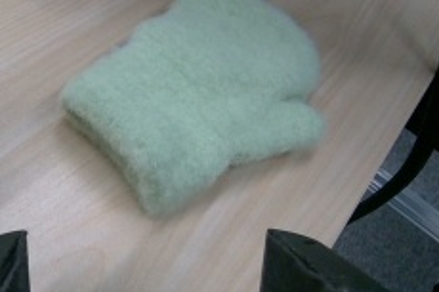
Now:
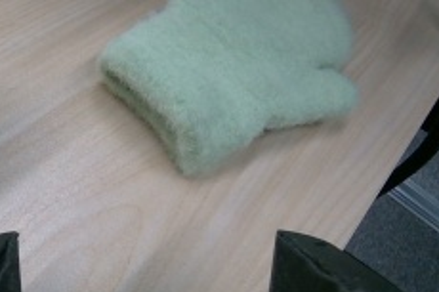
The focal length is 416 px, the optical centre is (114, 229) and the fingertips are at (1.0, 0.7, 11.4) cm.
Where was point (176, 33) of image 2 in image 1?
[138, 69]
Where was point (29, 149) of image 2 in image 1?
out of view
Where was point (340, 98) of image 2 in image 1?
[307, 130]
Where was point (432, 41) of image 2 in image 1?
[402, 60]
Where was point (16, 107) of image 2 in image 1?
out of view
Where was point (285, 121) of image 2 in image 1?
[250, 157]
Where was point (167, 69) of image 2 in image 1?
[127, 110]
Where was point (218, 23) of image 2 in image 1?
[182, 58]
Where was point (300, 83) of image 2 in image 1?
[266, 117]
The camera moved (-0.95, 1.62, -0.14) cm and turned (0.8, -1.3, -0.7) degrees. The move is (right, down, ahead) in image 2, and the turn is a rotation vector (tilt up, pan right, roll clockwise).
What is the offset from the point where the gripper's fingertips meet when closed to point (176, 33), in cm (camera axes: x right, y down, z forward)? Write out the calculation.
Same point in image 1: (138, 69)
Lens distortion: small
With the camera's turn undone = (138, 69) rotated by (-0.8, 1.3, 0.7) degrees = (149, 76)
Parallax in y = 76 - 33 = 43 px
Pixels from centre = 76 - 229 = -153 px
Depth = (focal length × move down - pixels from centre × move ahead) / parallax = (416 × 1.62 - (-153) × (-0.14)) / 43 = (673.92 - 21.42) / 43 = 652.5 / 43 = 15.2 cm
Right of the camera = (x - centre x) × depth / focal length = (176 - 114) × 15.2 / 416 = 2.3 cm
Down from the camera = (y - centre y) × depth / focal length = (33 - 229) × 15.2 / 416 = -7.2 cm
Offset = (right, down, depth) - fingertips = (2.3, -7.2, 15.2) - (1.0, 0.7, 11.4) = (1.3, -7.9, 3.8) cm
Would closing now pinch that exact spot? no
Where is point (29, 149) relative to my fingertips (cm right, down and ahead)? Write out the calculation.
Same point in image 1: out of view, so can't triangulate
Depth ≈ 13.9 cm
Right of the camera = (x - centre x) × depth / focal length = (29 - 114) × 13.9 / 416 = -2.8 cm
Down from the camera = (y - centre y) × depth / focal length = (149 - 229) × 13.9 / 416 = -2.7 cm
Offset = (right, down, depth) - fingertips = (-2.8, -2.7, 13.9) - (1.0, 0.7, 11.4) = (-3.8, -3.4, 2.5) cm
Would closing now pinch that exact spot? no
